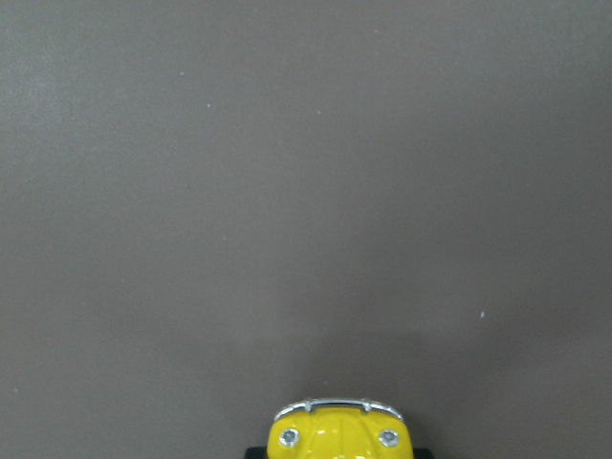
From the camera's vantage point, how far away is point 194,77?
0.596 ft

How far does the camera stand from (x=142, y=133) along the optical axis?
0.594ft

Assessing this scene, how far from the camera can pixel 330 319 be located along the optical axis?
174mm

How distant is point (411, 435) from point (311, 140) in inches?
4.78

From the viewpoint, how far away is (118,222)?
0.587 feet

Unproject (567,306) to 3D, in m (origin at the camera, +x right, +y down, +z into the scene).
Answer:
(0.101, 0.029, 0.171)

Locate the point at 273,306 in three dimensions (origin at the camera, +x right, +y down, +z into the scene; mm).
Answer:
(-13, 30, 175)

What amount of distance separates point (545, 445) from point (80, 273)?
0.193 m

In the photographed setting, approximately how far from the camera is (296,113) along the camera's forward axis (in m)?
0.179

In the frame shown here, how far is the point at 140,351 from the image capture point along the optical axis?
6.90 inches

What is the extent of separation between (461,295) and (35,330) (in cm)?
16.9

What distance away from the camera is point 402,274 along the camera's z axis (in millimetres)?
174

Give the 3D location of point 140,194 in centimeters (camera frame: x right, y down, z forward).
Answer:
(-6.7, -1.5, 17.9)

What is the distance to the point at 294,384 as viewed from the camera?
172 mm

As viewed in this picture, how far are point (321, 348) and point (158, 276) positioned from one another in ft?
0.232

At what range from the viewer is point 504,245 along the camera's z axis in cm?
17.3

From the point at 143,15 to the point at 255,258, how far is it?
0.366 feet

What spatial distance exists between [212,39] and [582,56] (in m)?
0.150
